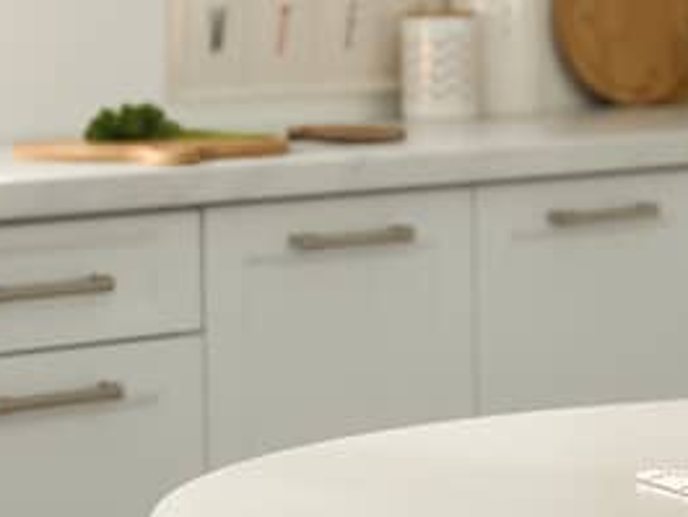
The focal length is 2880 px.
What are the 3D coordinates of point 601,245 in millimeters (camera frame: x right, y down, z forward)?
(336, -17, 3752)

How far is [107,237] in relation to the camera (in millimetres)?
3210

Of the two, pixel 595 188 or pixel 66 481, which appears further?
pixel 595 188

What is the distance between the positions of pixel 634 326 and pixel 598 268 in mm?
116

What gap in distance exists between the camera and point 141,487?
10.7 feet

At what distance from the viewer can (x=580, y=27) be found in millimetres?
4599

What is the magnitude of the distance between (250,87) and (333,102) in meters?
0.18

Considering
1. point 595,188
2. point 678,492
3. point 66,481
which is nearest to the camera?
point 678,492

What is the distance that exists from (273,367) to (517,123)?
0.94 meters

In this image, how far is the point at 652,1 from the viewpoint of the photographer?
4700 millimetres

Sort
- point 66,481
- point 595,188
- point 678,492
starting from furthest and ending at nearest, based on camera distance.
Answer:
point 595,188
point 66,481
point 678,492

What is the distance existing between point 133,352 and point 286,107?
1045 mm

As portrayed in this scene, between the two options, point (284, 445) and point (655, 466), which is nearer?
point (655, 466)

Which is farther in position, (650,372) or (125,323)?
(650,372)

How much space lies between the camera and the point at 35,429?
3.15 m

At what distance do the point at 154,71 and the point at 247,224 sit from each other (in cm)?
75

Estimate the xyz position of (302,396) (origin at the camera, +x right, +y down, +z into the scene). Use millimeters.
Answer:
(-49, 163, 3410)

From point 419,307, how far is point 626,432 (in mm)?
1618

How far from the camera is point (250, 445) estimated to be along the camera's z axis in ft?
11.0

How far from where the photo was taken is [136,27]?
4.01m

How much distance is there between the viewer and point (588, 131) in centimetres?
393

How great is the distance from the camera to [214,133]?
146 inches

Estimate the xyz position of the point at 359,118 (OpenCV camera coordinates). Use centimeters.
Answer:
(2, -21, 433)
